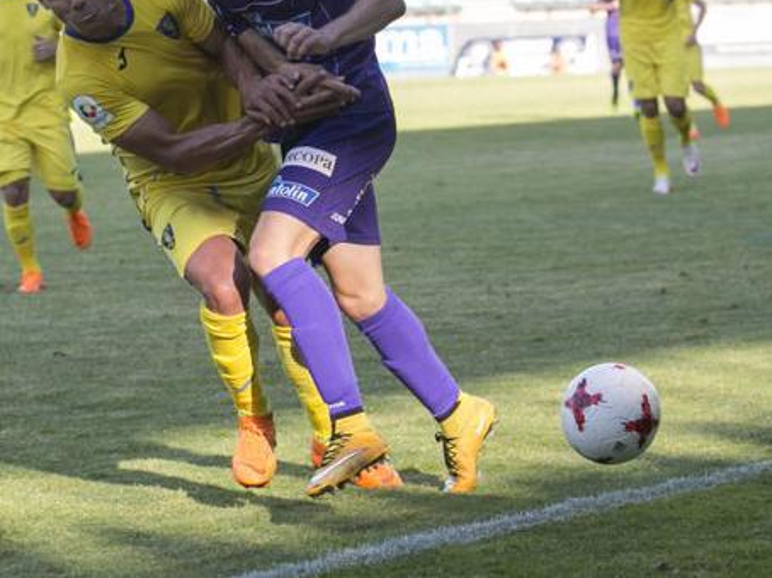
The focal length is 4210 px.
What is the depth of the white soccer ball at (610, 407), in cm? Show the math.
Edge pixels: (610, 361), (610, 465)
True span ≈ 29.0 cm
Apparent span = 465 − 361 = 104 px
Depth = focal length × true span ÷ apparent span = 4210 × 29.0 ÷ 104 = 1173.9 cm
